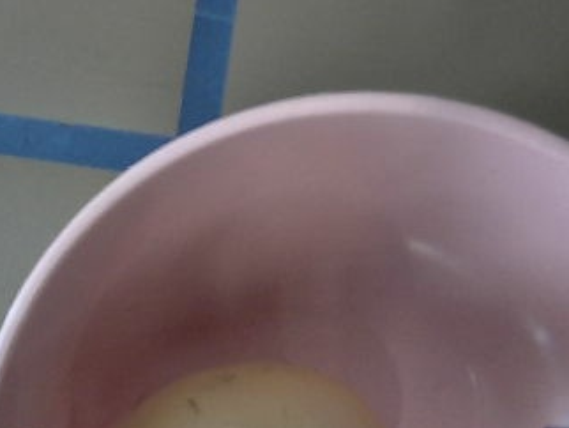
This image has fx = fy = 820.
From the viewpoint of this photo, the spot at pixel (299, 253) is 18.3cm away.
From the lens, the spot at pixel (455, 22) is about 19.5cm away.
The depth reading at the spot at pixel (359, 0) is 19.5cm.
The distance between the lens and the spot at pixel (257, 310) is 19.0cm.
